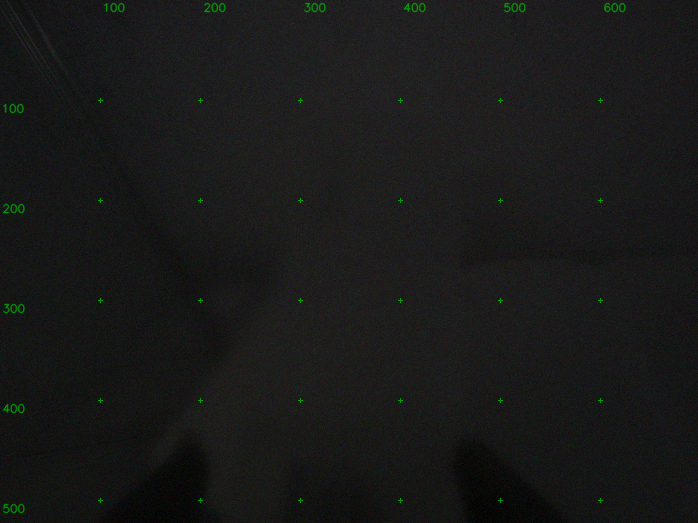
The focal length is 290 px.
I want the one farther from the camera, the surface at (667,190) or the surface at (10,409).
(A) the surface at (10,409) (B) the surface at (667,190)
(A) the surface at (10,409)
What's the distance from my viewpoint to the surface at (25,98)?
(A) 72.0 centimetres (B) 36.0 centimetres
(B) 36.0 centimetres
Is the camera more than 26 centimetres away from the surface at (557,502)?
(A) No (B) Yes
(A) No
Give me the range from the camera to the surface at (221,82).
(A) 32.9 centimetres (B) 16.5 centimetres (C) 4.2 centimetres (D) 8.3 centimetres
(A) 32.9 centimetres
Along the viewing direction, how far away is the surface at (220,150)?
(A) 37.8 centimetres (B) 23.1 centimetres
(A) 37.8 centimetres
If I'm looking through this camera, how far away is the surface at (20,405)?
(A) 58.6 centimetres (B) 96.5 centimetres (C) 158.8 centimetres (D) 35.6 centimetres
(D) 35.6 centimetres
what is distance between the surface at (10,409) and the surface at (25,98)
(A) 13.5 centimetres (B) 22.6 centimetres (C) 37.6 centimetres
(C) 37.6 centimetres
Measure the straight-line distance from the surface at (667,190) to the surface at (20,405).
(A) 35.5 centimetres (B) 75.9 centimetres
(B) 75.9 centimetres
